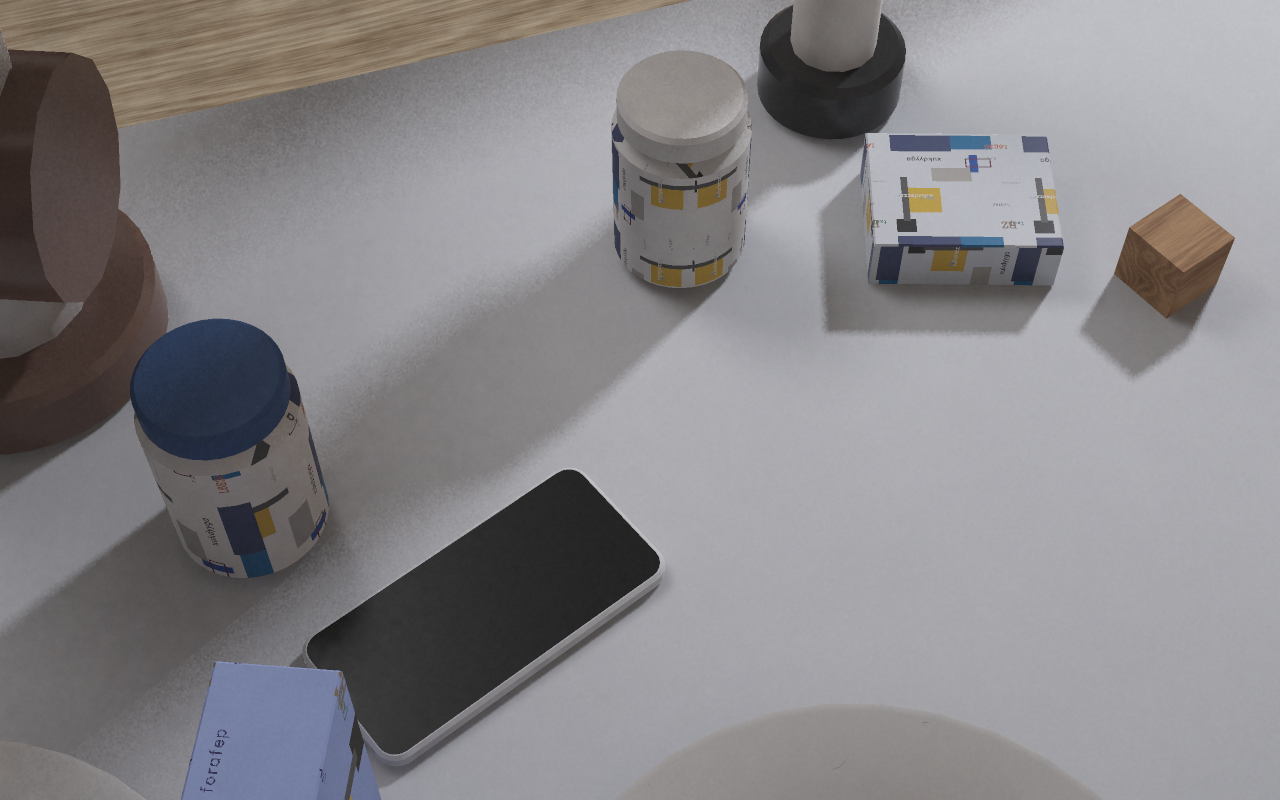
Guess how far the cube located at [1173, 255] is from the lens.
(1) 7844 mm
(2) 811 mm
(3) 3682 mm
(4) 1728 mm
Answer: (2)
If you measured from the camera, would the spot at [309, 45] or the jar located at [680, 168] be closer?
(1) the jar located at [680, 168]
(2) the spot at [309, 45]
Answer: (1)
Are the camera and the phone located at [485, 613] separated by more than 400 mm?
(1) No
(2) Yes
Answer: (2)
